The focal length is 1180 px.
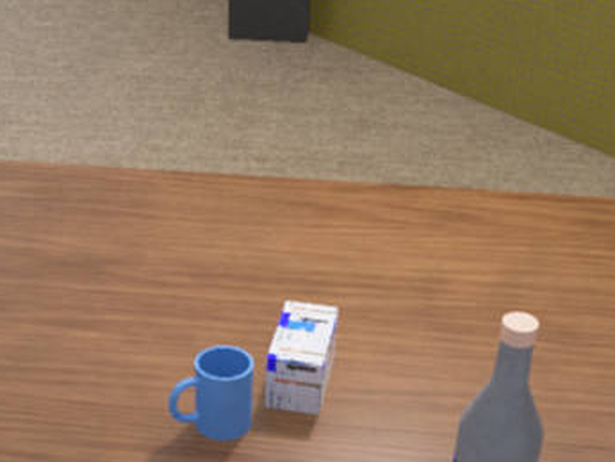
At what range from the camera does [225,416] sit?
4.362 feet

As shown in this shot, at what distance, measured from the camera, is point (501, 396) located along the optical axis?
1062 mm

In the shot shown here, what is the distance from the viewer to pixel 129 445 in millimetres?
1329

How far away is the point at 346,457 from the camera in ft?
4.37

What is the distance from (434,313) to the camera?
160.8 cm

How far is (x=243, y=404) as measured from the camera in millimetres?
1333

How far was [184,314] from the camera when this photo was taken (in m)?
1.57

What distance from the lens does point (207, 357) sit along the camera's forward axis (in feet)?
4.45

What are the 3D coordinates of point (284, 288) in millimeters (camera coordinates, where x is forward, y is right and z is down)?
(1645, -32, 79)

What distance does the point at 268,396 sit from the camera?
4.585ft
